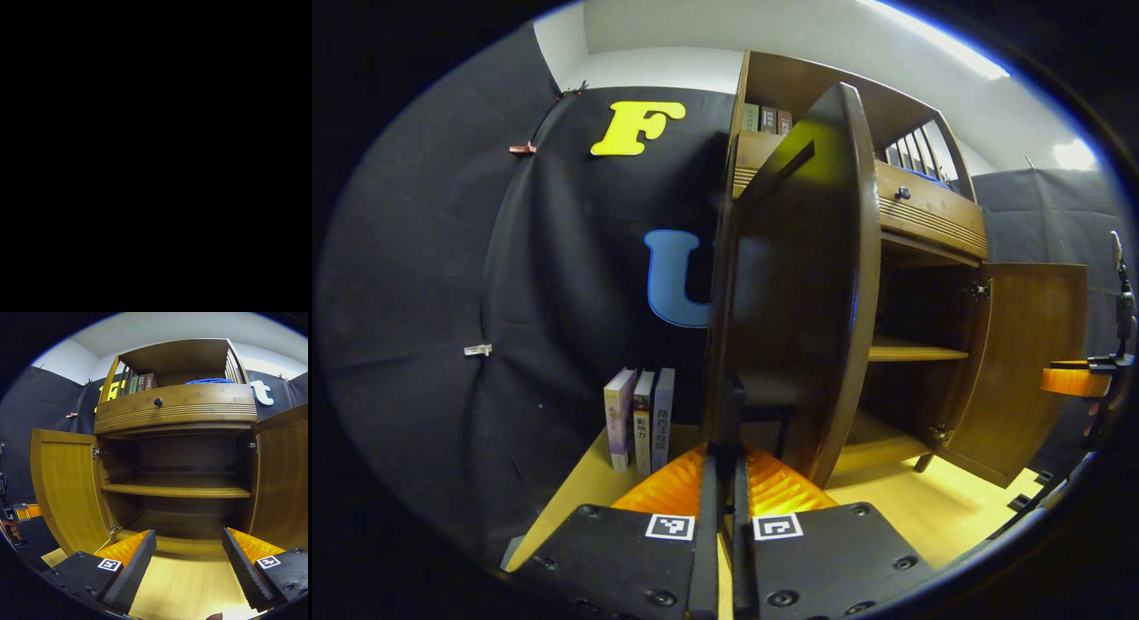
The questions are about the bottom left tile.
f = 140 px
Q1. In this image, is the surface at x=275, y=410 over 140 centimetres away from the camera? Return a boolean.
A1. false

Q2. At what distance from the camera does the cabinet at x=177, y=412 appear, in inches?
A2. 13.9 inches

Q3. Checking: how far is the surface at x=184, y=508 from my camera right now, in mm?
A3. 739 millimetres

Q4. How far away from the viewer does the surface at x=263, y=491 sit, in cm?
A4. 25.4 centimetres

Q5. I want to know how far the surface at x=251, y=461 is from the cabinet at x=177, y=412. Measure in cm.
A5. 27.4 centimetres

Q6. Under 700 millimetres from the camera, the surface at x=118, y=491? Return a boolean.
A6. true

